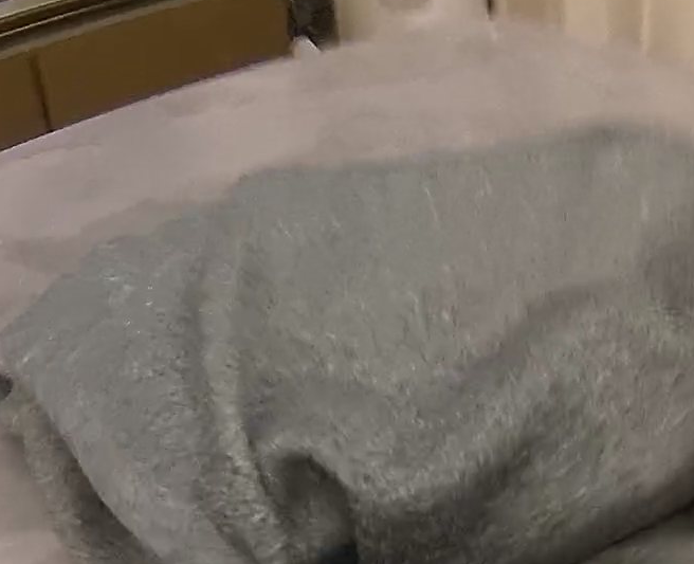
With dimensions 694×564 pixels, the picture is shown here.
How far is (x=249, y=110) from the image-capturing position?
0.639 meters

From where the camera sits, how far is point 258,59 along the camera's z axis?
1687 mm

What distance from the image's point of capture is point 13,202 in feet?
1.710

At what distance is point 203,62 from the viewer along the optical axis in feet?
5.280

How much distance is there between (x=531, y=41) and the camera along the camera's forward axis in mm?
798

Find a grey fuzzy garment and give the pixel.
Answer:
(461, 353)

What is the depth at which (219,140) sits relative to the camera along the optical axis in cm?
58.5

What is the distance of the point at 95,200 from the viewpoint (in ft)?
1.668

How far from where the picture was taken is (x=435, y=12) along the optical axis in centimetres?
186.6
